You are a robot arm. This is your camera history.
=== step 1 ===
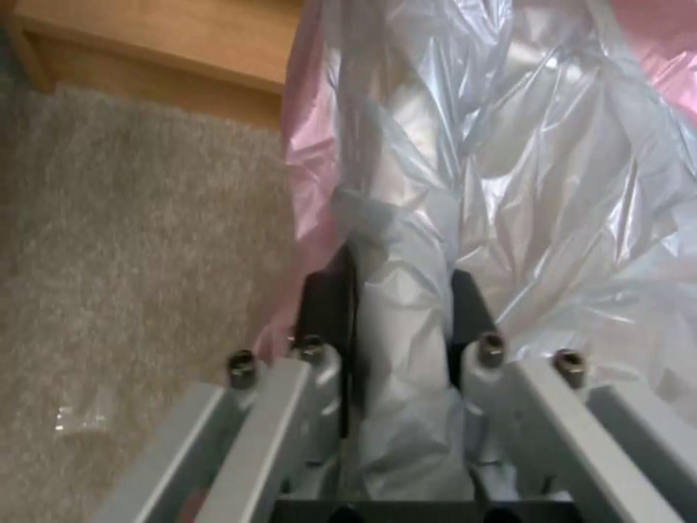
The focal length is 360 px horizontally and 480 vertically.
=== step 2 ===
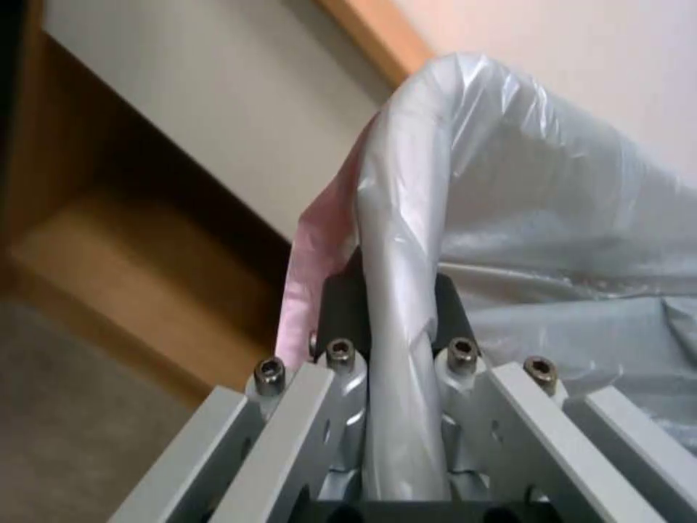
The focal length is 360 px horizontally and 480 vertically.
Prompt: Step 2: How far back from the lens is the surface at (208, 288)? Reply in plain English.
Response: The range from the camera to the surface at (208, 288) is 527 mm.

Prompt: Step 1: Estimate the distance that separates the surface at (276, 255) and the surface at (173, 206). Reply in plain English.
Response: A string stretched from the surface at (276, 255) to the surface at (173, 206) would measure 105 mm.

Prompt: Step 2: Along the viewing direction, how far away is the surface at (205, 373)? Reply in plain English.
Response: The surface at (205, 373) lies at roughly 457 mm from the camera.

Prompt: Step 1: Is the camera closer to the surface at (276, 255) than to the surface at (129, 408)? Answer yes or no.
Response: no

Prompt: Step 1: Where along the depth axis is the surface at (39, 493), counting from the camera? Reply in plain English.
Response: In camera coordinates, the surface at (39, 493) has a depth of 261 mm.

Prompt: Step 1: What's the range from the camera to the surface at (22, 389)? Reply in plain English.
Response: From where the picture was taken, the surface at (22, 389) is about 276 mm away.

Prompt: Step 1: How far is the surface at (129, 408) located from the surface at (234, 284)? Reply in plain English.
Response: From the surface at (129, 408) to the surface at (234, 284) it is 115 mm.

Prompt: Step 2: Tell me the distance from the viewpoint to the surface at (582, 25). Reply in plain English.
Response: As far as I can tell, the surface at (582, 25) is 533 mm from the camera.

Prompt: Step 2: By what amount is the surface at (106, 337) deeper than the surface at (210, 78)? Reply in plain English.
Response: The depth offset of the surface at (106, 337) relative to the surface at (210, 78) is 149 mm.

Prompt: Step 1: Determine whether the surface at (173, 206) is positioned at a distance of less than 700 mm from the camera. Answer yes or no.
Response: yes

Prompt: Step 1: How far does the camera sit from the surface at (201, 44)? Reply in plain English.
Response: In camera coordinates, the surface at (201, 44) has a depth of 338 mm.

